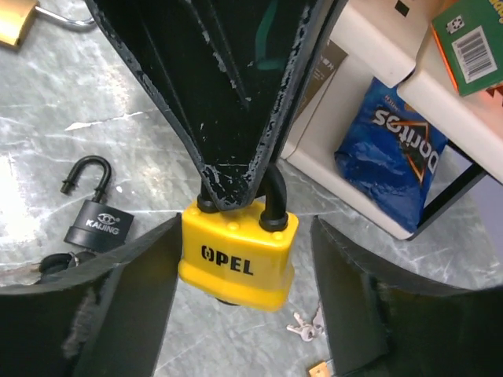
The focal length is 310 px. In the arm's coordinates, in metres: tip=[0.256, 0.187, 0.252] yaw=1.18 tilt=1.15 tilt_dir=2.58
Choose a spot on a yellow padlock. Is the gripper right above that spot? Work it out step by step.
Yellow padlock: at (236, 257)
Where the gripper would land: (246, 225)
Gap right in the picture ≈ -0.013 m
Gap up in the picture ≈ -0.016 m
Picture right, in the arm's axes = (cos(yaw), sin(yaw)) = (cos(1.18), sin(1.18)) = (0.381, 0.925)
Picture up, in the arm's axes = (-sin(yaw), cos(yaw)) = (-0.925, 0.381)
Move = gap right × picture right + gap up × picture up = -0.013 × (0.381, 0.925) + (-0.016) × (-0.925, 0.381) = (0.010, -0.018) m
Target = tip + move = (0.256, 0.187) + (0.010, -0.018) = (0.266, 0.169) m
Distance to move = √(0.010² + (-0.018)²) = 0.021 m
Lined up (within 0.02 m)? 0.021 ≥ 0.02, so no
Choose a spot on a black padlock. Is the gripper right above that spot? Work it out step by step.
Black padlock: at (100, 228)
Where the gripper would land: (246, 225)
Gap right in the picture ≈ -0.088 m
Gap up in the picture ≈ 0.017 m
Picture right, in the arm's axes = (cos(yaw), sin(yaw)) = (cos(1.18), sin(1.18)) = (0.381, 0.925)
Picture up, in the arm's axes = (-sin(yaw), cos(yaw)) = (-0.925, 0.381)
Move = gap right × picture right + gap up × picture up = -0.088 × (0.381, 0.925) + 0.017 × (-0.925, 0.381) = (-0.049, -0.075) m
Target = tip + move = (0.256, 0.187) + (-0.049, -0.075) = (0.207, 0.112) m
Distance to move = √((-0.049)² + (-0.075)²) = 0.090 m
Lined up (within 0.02 m)? 0.090 ≥ 0.02, so no
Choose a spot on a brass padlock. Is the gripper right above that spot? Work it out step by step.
Brass padlock: at (18, 13)
Where the gripper would land: (246, 225)
Gap right in the picture ≈ -0.198 m
Gap up in the picture ≈ 0.249 m
Picture right, in the arm's axes = (cos(yaw), sin(yaw)) = (cos(1.18), sin(1.18)) = (0.381, 0.925)
Picture up, in the arm's axes = (-sin(yaw), cos(yaw)) = (-0.925, 0.381)
Move = gap right × picture right + gap up × picture up = -0.198 × (0.381, 0.925) + 0.249 × (-0.925, 0.381) = (-0.306, -0.088) m
Target = tip + move = (0.256, 0.187) + (-0.306, -0.088) = (-0.050, 0.099) m
Distance to move = √((-0.306)² + (-0.088)²) = 0.318 m
Lined up (within 0.02 m)? 0.318 ≥ 0.02, so no
